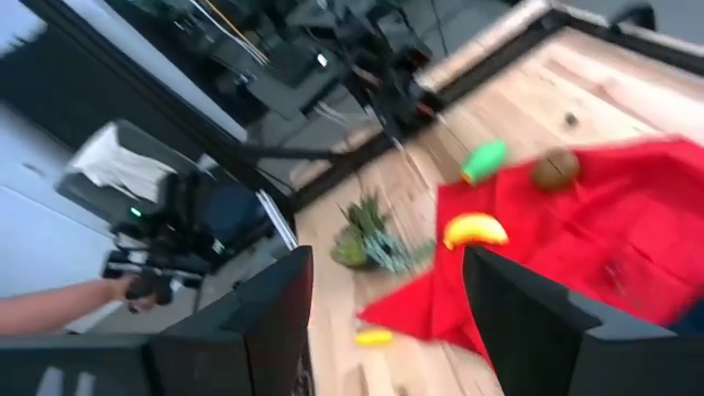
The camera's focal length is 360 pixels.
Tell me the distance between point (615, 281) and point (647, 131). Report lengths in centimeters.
Roughly 23.6 cm in a straight line.
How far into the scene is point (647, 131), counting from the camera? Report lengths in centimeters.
49.7 cm from the camera.
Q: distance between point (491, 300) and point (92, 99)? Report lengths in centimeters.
Around 335.8 cm, point to point.
